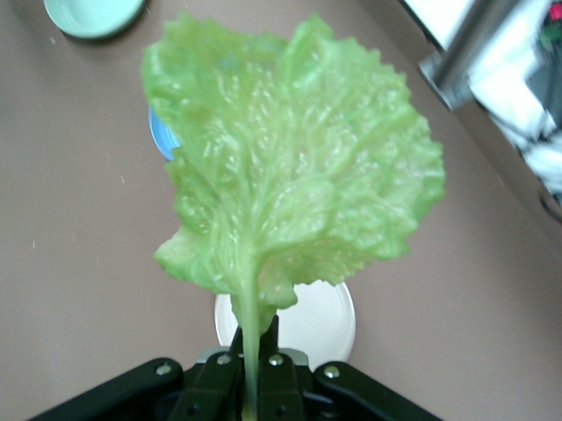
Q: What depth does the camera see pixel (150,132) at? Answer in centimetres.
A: 57.9
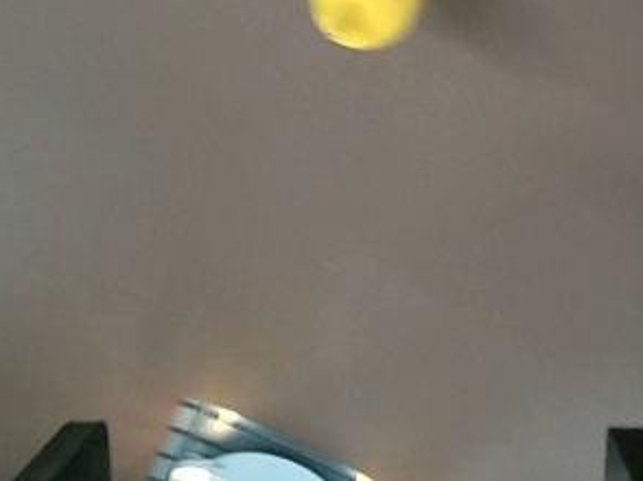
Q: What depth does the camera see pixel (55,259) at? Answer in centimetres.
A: 75.1
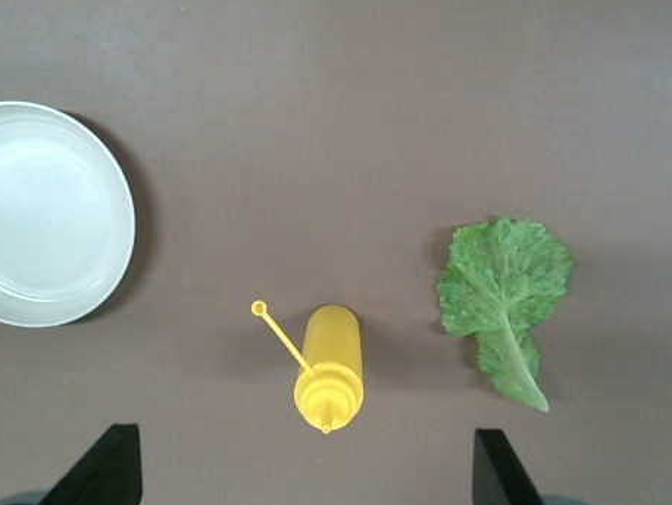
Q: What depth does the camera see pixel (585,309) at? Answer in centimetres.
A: 51.3
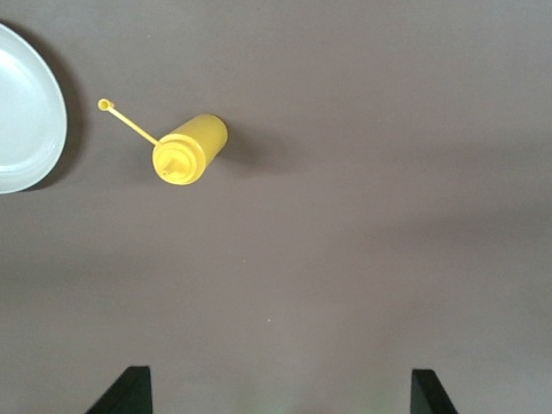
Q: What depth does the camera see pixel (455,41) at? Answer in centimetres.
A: 48.9
